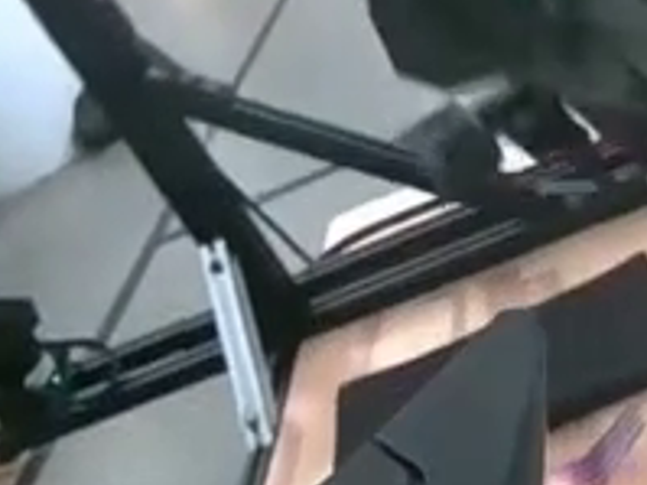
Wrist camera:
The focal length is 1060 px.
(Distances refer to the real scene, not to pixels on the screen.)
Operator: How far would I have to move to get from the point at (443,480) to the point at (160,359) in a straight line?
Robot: roughly 86.6 cm
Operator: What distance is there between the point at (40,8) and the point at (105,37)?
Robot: roughly 4.3 cm
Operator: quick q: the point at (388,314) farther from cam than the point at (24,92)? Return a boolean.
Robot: false
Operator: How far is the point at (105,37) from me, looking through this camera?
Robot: roughly 71.2 cm
